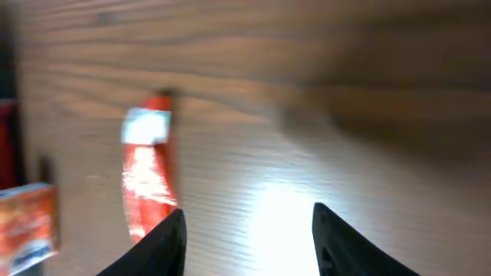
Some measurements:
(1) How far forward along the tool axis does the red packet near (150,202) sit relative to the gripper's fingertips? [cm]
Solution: About 6.9 cm
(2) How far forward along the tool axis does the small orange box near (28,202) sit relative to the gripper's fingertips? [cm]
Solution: About 10.3 cm
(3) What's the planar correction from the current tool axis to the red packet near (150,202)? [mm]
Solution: Left: 66 mm, then down: 45 mm
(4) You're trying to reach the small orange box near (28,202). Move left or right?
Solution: Left
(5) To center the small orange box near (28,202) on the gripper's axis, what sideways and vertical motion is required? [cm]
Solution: Left: 19.2 cm, then down: 7.3 cm
